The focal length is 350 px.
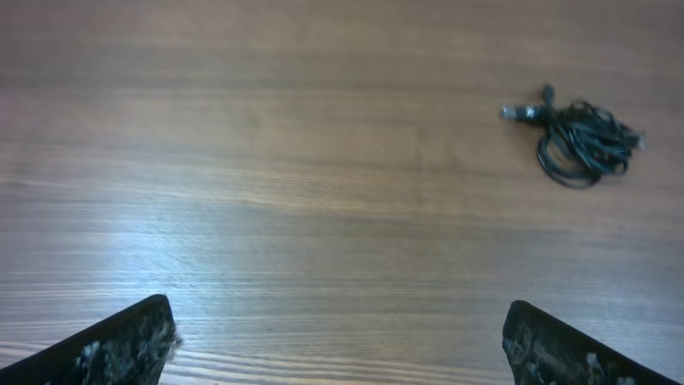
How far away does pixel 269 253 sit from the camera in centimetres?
30.0

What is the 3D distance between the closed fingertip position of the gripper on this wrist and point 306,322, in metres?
0.200

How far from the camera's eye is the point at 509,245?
0.317 meters

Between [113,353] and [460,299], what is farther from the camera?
[460,299]

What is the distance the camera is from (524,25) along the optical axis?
16.96 inches

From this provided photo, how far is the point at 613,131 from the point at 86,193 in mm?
510

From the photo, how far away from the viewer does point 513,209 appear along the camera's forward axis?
1.089ft

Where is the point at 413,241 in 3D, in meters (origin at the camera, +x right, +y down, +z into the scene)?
(0.064, 0.043, 0.313)

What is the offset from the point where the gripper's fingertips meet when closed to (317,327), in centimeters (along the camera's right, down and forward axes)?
(-1.9, 7.5, 18.4)

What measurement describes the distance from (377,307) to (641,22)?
0.506 meters

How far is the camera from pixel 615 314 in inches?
11.79

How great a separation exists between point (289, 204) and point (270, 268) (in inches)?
2.35

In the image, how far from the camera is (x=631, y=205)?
342mm

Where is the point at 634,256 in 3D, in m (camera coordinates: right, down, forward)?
(0.274, 0.059, 0.322)

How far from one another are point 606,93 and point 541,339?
0.437m

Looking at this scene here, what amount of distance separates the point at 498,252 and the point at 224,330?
24.5 cm

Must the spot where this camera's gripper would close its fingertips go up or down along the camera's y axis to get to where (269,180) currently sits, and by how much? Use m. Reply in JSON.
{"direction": "up", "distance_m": 0.046}

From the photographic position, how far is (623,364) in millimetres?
61

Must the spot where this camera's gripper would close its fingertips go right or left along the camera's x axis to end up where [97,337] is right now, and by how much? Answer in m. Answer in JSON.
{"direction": "left", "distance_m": 0.047}

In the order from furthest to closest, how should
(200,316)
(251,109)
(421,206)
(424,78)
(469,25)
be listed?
(469,25) → (424,78) → (251,109) → (421,206) → (200,316)

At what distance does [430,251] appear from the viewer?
310mm

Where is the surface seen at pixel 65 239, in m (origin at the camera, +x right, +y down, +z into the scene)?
(-0.236, 0.039, 0.292)

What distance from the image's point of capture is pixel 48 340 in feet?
0.860

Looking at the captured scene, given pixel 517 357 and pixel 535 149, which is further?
pixel 535 149

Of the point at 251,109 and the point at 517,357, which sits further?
the point at 251,109

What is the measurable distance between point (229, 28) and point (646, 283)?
1.629 feet

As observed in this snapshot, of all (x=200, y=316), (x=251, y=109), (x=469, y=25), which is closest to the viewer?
(x=200, y=316)
